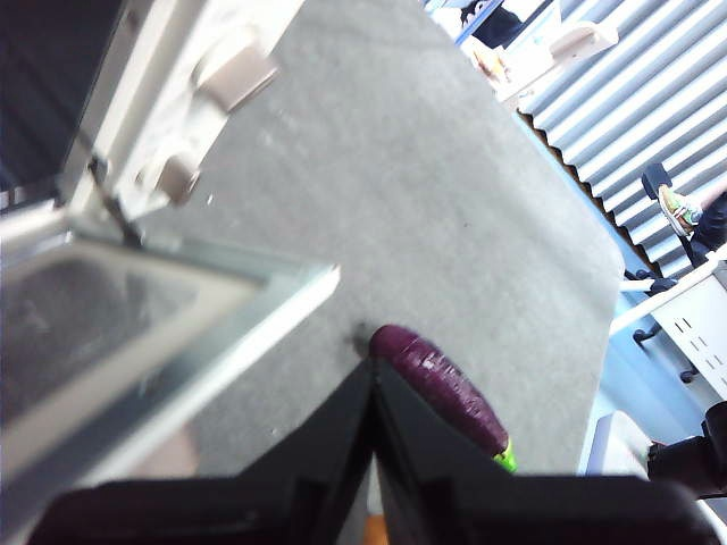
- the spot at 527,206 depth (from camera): 0.76 meters
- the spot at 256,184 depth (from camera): 0.43 meters
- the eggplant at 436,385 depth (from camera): 0.40 meters
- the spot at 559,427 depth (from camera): 0.53 meters
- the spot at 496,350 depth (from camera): 0.53 meters
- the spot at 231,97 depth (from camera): 0.23 meters
